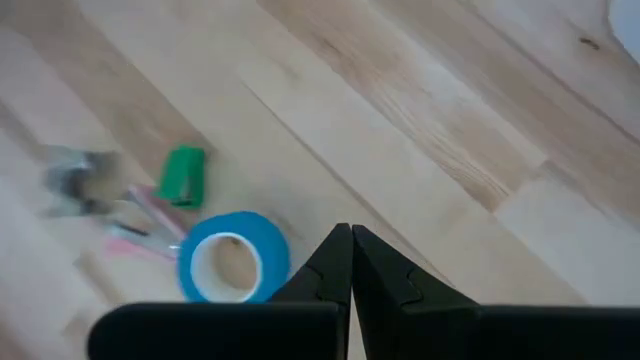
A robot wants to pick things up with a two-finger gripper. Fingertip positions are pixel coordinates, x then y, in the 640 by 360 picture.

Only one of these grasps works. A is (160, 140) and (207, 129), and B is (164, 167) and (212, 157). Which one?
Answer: B

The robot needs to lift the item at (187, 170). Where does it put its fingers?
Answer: [[147, 166], [233, 174]]

